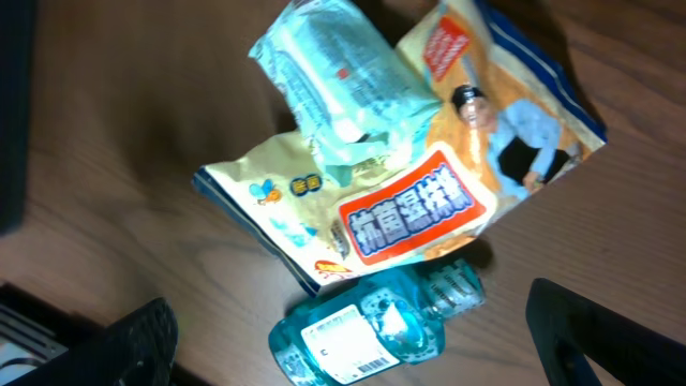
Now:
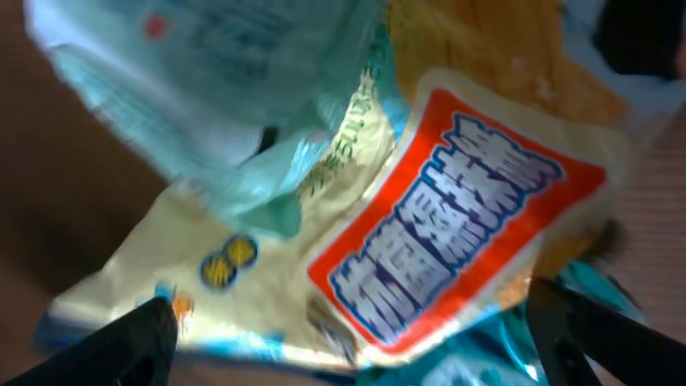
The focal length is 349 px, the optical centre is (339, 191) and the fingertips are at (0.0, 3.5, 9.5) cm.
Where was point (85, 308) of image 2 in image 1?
[223, 176]
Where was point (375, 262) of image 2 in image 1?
[374, 216]
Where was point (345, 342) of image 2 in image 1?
[344, 248]
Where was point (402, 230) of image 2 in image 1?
[393, 207]
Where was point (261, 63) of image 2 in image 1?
[380, 110]
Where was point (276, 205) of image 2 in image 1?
[341, 168]
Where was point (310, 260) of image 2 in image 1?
[343, 202]
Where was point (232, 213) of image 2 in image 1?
[324, 163]
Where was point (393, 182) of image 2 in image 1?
[399, 183]
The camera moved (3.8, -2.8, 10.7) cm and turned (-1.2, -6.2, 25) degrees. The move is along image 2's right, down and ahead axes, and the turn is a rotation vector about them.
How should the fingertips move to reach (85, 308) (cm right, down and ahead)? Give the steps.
Match in image 1: (223, 176)
Lens distortion: small
With the camera's turn undone = (223, 176) rotated by (1.2, 6.2, -25) degrees = (265, 210)
Shift in x = 265 - 85 = 180 px
Pixels from centre = 265 - 339 = -74 px
Depth = (focal length × move right - pixels from centre × move ahead) / shift = (349 × 3.8 - (-74) × 10.7) / 180 = (1326.2 - (-791.8)) / 180 = 2118 / 180 = 11.8 cm
Right of the camera = (x - centre x) × depth / focal length = (85 - 339) × 11.8 / 349 = -8.6 cm
Down from the camera = (y - centre y) × depth / focal length = (308 - 191) × 11.8 / 349 = 4.0 cm
Offset = (right, down, depth) - fingertips = (-8.6, 4.0, 11.8) - (0.0, 3.5, 9.5) = (-8.6, 0.5, 2.3) cm
Between the fingers? no
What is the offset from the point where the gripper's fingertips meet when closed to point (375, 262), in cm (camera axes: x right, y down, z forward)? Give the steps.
Match in image 1: (374, 216)
Lens distortion: small
With the camera's turn undone = (374, 216) rotated by (1.2, 6.2, -25) degrees = (417, 184)
Shift in y = 184 - 262 = -78 px
Pixels from centre = 184 - 191 = -7 px
Depth = (focal length × move down - pixels from centre × move ahead) / shift = (349 × (-2.8) - (-7) × 10.7) / (-78) = (-977.2 - (-74.9)) / (-78) = -902.3 / (-78) = 11.6 cm
Right of the camera = (x - centre x) × depth / focal length = (375 - 339) × 11.6 / 349 = 1.2 cm
Down from the camera = (y - centre y) × depth / focal length = (262 - 191) × 11.6 / 349 = 2.4 cm
Offset = (right, down, depth) - fingertips = (1.2, 2.4, 11.6) - (0.0, 3.5, 9.5) = (1.2, -1.1, 2.1) cm
Between the fingers? no
